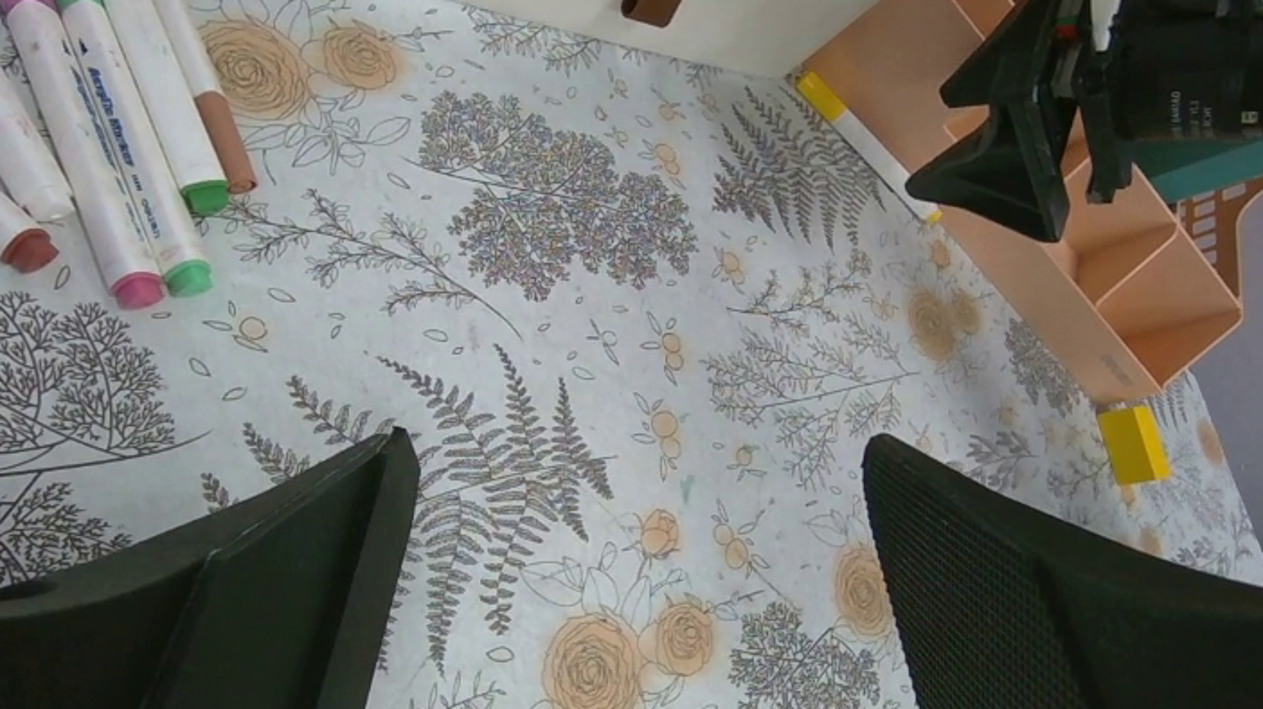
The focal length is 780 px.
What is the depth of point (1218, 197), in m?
0.589
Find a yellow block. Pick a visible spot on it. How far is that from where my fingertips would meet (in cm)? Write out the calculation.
Where the fingertips would meet: at (634, 442), depth: about 14.9 cm
Yellow block: at (1132, 436), depth: about 51.7 cm
Forward = object depth - fingertip depth = 51.7 - 14.9 = 36.8 cm
Right of the fingertips: about 33.0 cm
Down from the fingertips: about 4.3 cm
Distance = sqrt(forward^2 + right^2 + down^2) = sqrt(36.8^2 + 33.0^2 + 4.3^2) = 49.6 cm
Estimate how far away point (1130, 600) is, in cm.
6.7
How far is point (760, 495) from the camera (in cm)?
33.6
